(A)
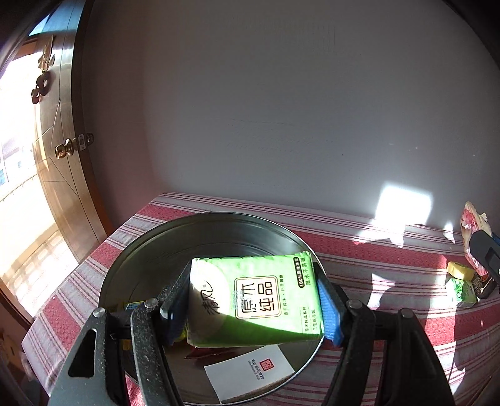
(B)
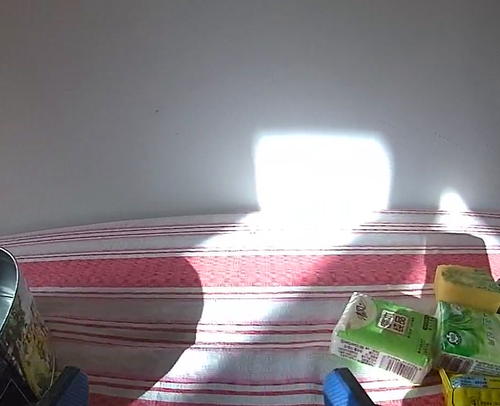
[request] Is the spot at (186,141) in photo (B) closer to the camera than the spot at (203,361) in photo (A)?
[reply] No
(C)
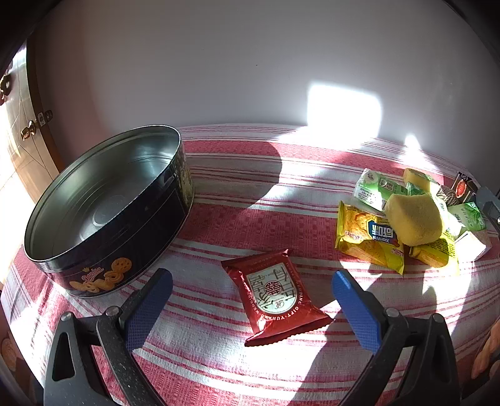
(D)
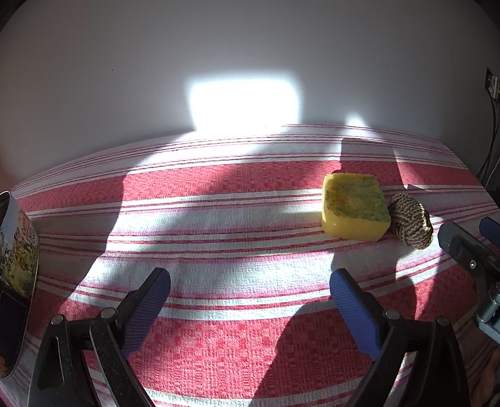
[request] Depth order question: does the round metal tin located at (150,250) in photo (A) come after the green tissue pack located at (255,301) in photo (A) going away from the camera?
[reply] Yes
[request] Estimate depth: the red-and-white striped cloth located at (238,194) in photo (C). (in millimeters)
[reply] 229
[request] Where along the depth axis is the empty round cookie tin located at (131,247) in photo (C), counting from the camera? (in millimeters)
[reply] 135
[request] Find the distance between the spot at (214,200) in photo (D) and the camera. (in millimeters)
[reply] 195
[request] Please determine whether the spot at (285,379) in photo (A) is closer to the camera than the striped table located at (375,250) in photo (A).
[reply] Yes
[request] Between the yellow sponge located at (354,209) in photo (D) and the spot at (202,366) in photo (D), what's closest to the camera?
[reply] spot at (202,366) in photo (D)
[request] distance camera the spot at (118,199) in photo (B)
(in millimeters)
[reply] 425
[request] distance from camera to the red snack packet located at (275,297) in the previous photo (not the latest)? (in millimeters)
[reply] 118
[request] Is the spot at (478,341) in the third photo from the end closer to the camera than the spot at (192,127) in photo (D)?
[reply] Yes
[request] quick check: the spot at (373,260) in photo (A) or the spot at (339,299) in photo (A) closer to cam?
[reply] spot at (339,299) in photo (A)
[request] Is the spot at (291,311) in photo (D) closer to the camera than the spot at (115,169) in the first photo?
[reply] Yes
